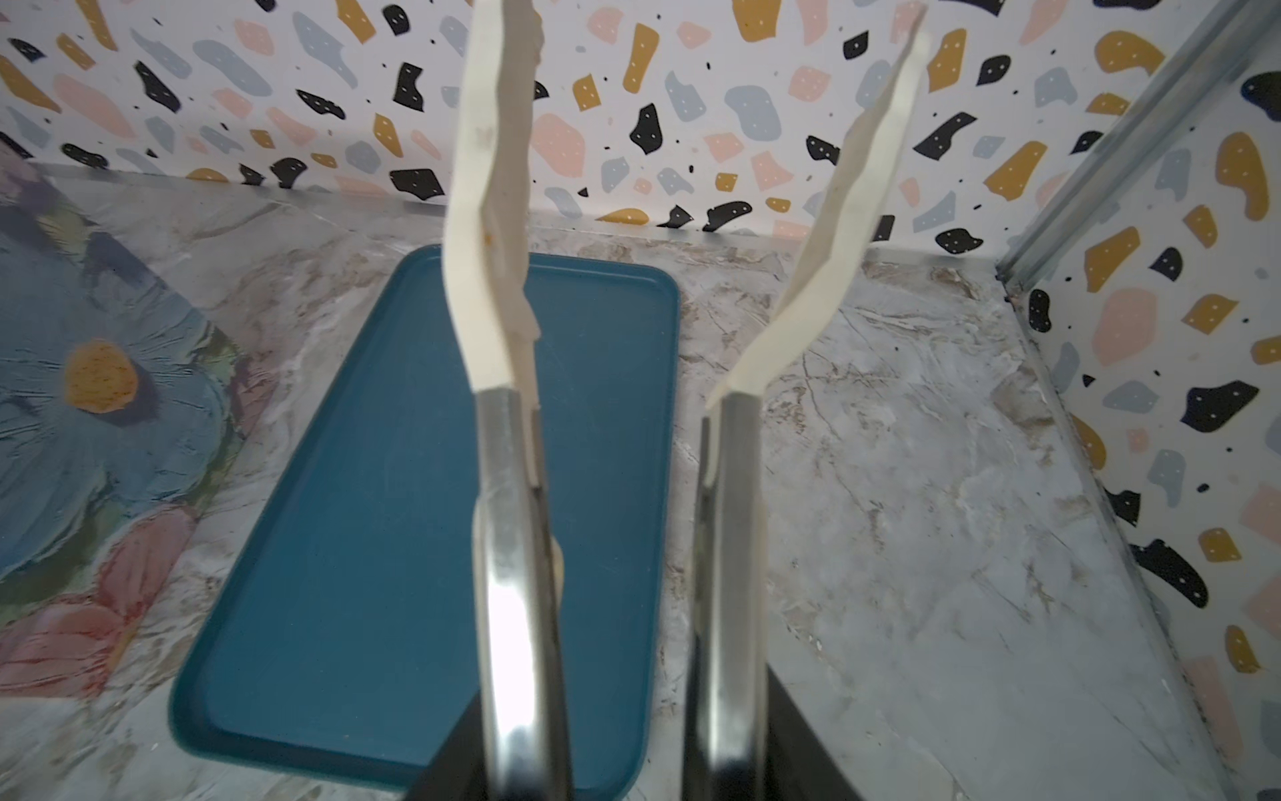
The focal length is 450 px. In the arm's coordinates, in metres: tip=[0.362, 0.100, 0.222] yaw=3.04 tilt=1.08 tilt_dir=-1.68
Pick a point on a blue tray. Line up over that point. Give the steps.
Blue tray: pixel (326, 679)
Where the gripper would land: (623, 704)
Offset right in the picture ~ -0.172 m
Offset up in the picture ~ 0.014 m
Picture right, in the arm's axes = (cos(yaw), sin(yaw)) = (cos(3.04), sin(3.04)) = (-0.995, 0.101)
Picture up, in the arm's axes = (-sin(yaw), cos(yaw)) = (-0.101, -0.995)
Move = offset right * picture right + offset up * picture up = -0.172 * (-0.995, 0.101) + 0.014 * (-0.101, -0.995) = (0.170, -0.031) m
New position = tip + move = (0.362, 0.100) + (0.170, -0.031) = (0.532, 0.069) m
Distance to move = sqrt(0.170**2 + (-0.031)**2) = 0.173 m
Lined up before the move (within 0.02 m)? 0.173 >= 0.02, so no
